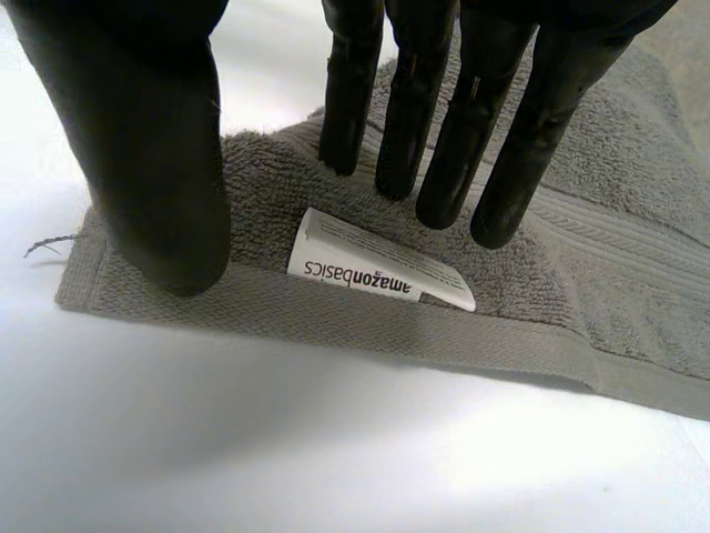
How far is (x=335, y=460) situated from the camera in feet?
0.416

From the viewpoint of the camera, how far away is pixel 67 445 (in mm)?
106

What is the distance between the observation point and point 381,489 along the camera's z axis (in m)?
0.129

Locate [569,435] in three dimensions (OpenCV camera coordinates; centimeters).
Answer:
(8.3, 6.6, 16.5)

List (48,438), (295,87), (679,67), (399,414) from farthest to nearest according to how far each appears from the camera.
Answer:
(679,67)
(295,87)
(399,414)
(48,438)

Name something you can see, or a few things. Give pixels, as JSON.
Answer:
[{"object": "loose thread", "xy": [48, 242]}]

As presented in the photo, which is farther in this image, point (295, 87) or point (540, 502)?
point (295, 87)

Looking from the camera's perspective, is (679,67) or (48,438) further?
(679,67)

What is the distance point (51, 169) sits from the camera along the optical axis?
0.437 ft

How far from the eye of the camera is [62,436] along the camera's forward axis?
0.107 metres

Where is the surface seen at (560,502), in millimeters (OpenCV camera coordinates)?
(73, 83, 150)

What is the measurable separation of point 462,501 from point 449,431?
21 millimetres

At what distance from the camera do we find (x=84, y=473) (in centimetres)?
10.5

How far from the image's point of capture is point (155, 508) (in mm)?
106

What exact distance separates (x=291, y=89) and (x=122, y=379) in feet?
0.439

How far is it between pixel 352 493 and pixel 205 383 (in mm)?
52

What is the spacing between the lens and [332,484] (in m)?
0.124

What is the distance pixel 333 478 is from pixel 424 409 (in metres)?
0.038
